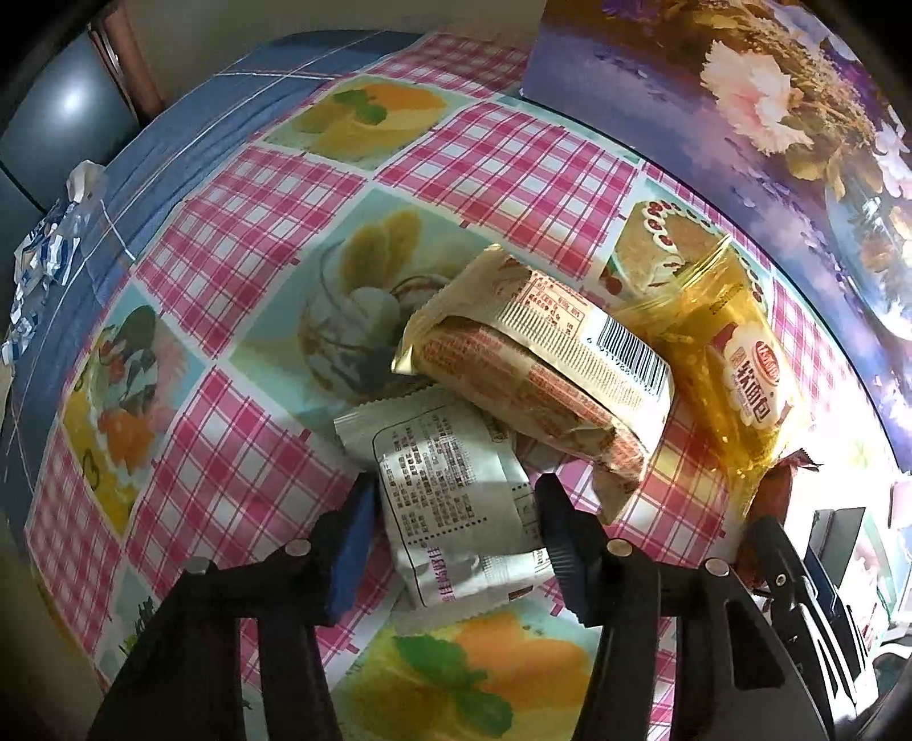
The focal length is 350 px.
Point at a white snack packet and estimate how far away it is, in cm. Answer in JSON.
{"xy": [460, 516], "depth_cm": 10.5}
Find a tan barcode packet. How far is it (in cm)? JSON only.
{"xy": [514, 341], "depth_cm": 9.7}
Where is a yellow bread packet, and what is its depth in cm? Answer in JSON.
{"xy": [707, 325], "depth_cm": 10.0}
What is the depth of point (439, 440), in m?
0.113
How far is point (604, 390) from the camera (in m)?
0.097
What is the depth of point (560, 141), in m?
0.176
